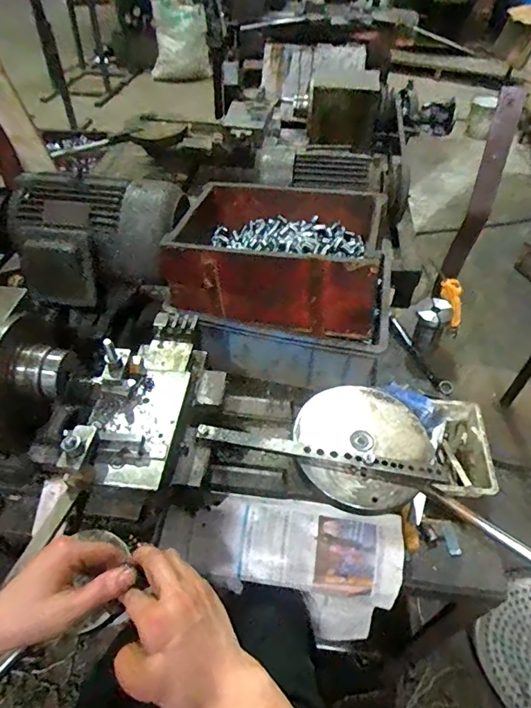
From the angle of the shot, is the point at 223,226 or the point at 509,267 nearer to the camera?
the point at 223,226

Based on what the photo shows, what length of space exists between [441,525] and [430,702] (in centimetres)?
78.9

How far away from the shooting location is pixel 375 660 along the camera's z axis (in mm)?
1133

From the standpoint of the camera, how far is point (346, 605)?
768 millimetres

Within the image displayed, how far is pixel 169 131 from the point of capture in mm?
1467

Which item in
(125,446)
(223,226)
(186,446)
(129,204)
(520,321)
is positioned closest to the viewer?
(125,446)

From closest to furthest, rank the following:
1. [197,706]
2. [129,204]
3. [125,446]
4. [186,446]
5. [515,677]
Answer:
[197,706] < [125,446] < [186,446] < [129,204] < [515,677]

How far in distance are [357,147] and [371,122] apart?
0.238 feet

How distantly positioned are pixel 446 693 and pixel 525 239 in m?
2.007

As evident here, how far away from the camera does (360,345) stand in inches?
30.60

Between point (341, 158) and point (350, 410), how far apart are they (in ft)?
2.138

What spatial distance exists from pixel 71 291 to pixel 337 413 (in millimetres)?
516

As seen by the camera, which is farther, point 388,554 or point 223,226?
point 223,226

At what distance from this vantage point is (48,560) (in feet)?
1.182

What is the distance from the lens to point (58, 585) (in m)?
0.357

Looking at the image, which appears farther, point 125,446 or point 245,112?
point 245,112

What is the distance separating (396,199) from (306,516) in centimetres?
75.9

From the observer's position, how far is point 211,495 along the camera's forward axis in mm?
682

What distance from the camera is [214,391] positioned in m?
0.685

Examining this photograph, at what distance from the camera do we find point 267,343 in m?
0.826

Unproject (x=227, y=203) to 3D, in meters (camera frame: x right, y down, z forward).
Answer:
(-0.074, -0.297, 0.895)

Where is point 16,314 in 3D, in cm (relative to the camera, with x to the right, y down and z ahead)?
(-31.6, -5.0, 57.5)

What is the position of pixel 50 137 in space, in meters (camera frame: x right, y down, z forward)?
(-1.137, -1.144, 2.398)
